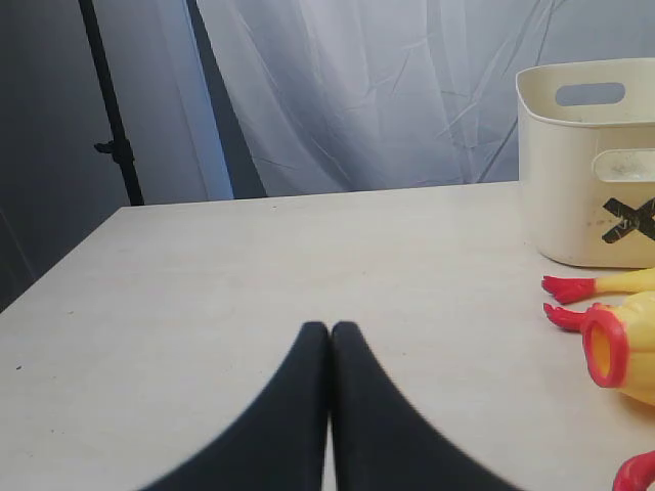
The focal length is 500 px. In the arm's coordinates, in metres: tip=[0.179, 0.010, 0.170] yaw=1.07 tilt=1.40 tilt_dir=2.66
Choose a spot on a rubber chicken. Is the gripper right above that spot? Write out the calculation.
Rubber chicken: pixel (617, 332)
Spot straight below the gripper: below the image
Offset right in the image ≈ 0.154 m
Offset up in the image ≈ 0.135 m
Image right, in the arm's axes = (cos(yaw), sin(yaw)) = (cos(1.07), sin(1.07)) = (0.480, 0.877)
Image up, in the arm's axes = (-sin(yaw), cos(yaw)) = (-0.877, 0.480)
Move = offset right · image right + offset up · image up = 0.154 · (0.480, 0.877) + 0.135 · (-0.877, 0.480) = (-0.044, 0.200) m
Target = tip + move = (0.179, 0.010) + (-0.044, 0.200) = (0.135, 0.210) m
Length of the move = √((-0.044)² + 0.200²) = 0.205 m
Lined up (within 0.02 m)? 0.205 ≥ 0.02, so no
